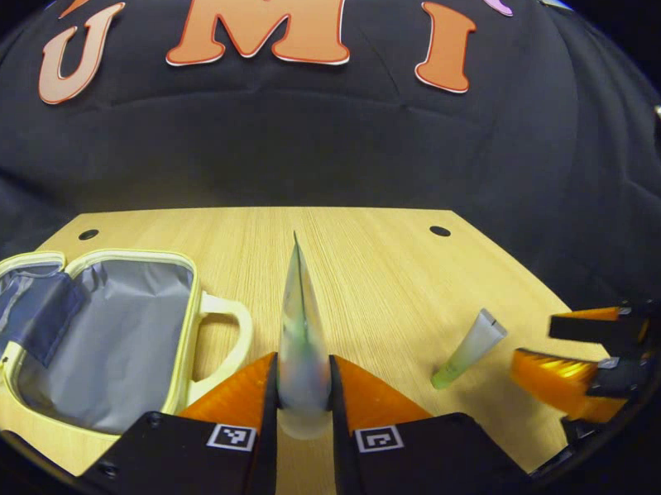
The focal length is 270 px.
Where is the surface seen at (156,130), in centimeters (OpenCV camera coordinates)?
(-37.3, -29.2, 43.3)

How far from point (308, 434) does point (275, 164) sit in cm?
57.3

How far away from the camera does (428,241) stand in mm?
557

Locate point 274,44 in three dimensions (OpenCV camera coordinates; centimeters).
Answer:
(-9.5, -44.8, 35.8)

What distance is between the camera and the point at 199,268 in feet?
1.320

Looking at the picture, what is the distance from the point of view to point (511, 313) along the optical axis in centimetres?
35.5

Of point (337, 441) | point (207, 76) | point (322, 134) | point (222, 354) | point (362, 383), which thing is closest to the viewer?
point (337, 441)

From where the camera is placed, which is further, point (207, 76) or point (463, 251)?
point (463, 251)

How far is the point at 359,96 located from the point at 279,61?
0.189 metres

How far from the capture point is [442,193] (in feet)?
2.287

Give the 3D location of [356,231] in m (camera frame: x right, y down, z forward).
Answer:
(0.056, -0.038, 0.567)

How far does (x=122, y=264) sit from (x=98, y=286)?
0.068m

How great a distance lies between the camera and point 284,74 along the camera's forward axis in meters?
0.417

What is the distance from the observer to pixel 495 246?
57.1 cm

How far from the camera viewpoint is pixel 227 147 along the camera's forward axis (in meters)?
0.508

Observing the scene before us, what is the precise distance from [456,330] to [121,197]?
31.31 inches

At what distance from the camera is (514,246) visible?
895 mm

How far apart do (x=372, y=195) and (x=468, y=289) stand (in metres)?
0.370

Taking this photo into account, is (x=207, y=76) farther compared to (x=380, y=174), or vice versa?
(x=380, y=174)

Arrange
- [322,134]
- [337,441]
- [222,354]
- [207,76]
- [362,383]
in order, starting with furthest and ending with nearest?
[322,134] > [207,76] > [222,354] > [362,383] > [337,441]

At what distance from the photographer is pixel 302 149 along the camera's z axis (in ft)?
1.798

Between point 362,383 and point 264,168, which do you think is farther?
point 264,168

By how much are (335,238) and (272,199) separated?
20.8cm
